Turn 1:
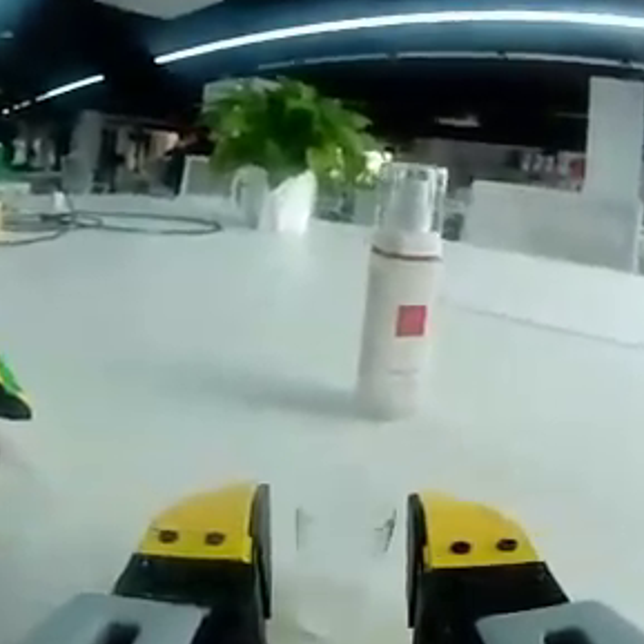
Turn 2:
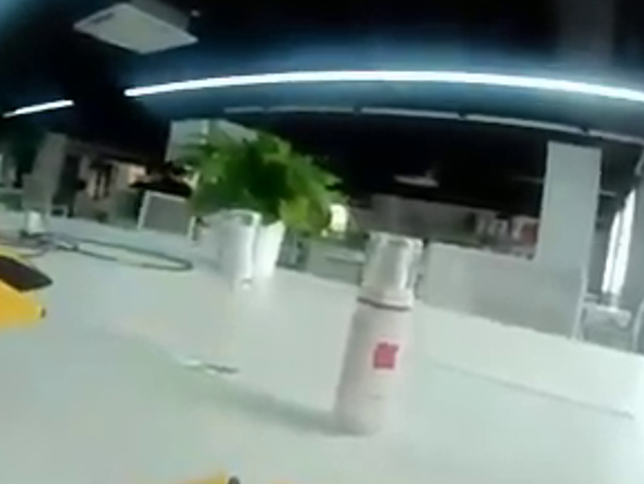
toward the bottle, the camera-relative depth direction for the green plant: closer
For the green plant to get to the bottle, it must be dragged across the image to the right.
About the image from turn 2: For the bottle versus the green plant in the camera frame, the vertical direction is down.
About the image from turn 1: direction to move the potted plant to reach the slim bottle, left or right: right
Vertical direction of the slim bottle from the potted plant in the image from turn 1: down
